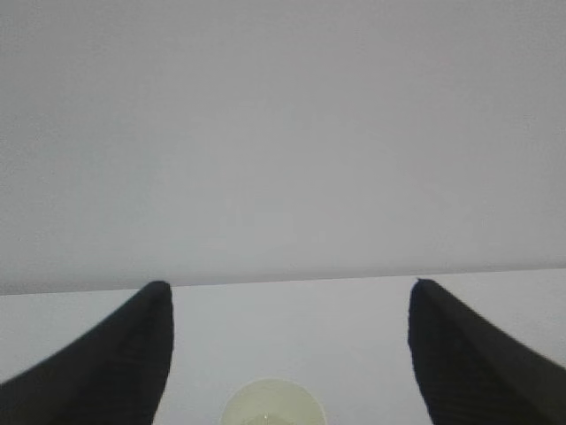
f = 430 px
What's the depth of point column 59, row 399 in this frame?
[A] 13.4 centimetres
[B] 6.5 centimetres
B
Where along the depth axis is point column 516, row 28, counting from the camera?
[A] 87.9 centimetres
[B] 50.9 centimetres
B
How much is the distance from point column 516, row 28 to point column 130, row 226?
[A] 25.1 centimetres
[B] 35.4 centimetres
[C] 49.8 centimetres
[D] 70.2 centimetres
C
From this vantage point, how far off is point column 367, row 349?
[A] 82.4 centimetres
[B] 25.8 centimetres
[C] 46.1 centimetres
C
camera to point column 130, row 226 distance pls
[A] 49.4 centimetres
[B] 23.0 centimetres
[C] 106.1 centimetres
A
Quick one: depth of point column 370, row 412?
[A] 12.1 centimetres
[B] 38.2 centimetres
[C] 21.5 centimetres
B
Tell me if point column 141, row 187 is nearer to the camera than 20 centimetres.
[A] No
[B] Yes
A
